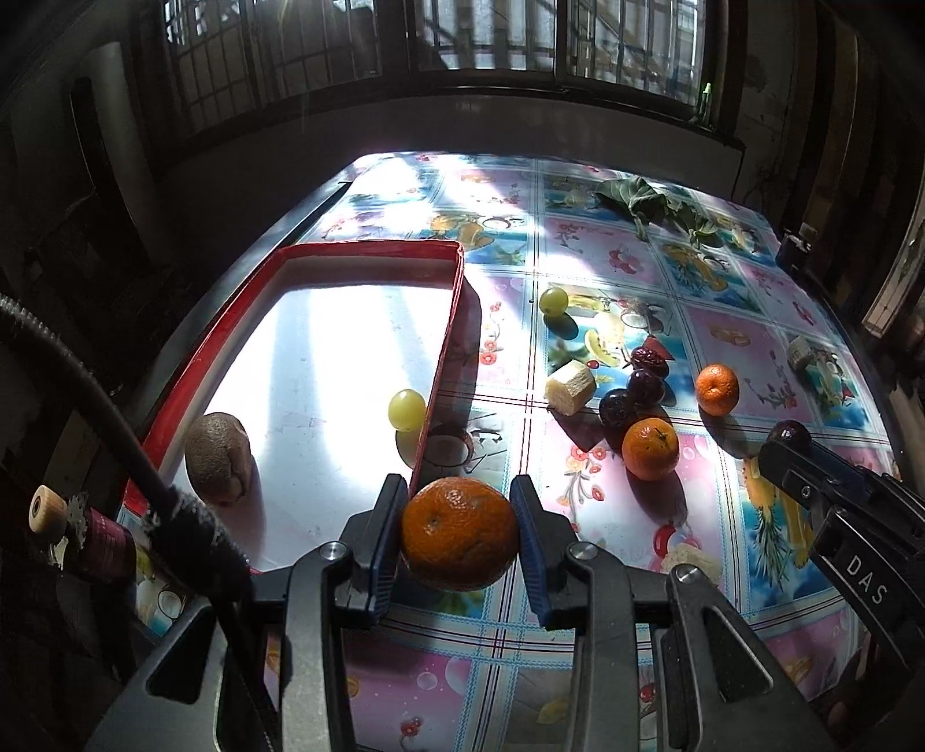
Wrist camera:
With x growing to the right, is centre_x minus the brown kiwi's x less than zero?

no

Which direction would be a mistaken instruction for sliding from the brown kiwi over to the green grape at 406,408 in this image, left or right?

left

